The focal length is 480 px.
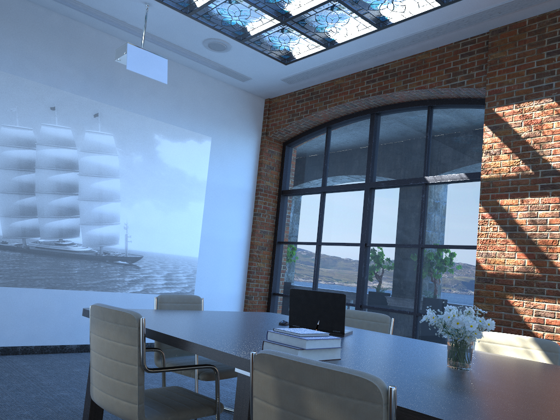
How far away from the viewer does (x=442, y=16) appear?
5.05 meters

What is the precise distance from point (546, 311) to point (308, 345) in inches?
131

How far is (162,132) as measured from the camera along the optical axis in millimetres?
6685

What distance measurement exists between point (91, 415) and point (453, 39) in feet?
17.0

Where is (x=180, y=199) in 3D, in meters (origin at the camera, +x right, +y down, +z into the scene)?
(-1.41, -0.42, 6.87)

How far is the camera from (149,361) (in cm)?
577

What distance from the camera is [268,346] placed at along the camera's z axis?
2194 millimetres

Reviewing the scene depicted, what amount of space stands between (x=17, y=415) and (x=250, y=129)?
538 centimetres

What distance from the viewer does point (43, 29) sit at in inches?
222

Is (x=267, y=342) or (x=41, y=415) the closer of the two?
(x=267, y=342)

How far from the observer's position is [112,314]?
2518 millimetres

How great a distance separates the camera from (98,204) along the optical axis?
19.9 feet

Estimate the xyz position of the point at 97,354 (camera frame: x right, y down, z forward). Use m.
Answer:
(-1.00, 0.69, 2.65)

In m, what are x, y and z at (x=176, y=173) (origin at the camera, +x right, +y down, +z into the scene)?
(-1.46, -0.78, 6.82)

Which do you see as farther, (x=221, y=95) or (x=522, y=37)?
(x=221, y=95)

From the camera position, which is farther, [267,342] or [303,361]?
[267,342]

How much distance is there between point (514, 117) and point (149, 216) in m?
4.55

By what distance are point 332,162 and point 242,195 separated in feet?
4.89

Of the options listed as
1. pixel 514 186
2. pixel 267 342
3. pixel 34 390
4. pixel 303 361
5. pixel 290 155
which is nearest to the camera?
pixel 303 361

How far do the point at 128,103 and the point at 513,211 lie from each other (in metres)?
4.80

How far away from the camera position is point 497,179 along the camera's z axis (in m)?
4.93

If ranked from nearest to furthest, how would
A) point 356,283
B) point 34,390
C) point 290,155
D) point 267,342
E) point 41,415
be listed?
point 267,342 → point 41,415 → point 34,390 → point 356,283 → point 290,155

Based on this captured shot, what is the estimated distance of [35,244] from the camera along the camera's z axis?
558cm
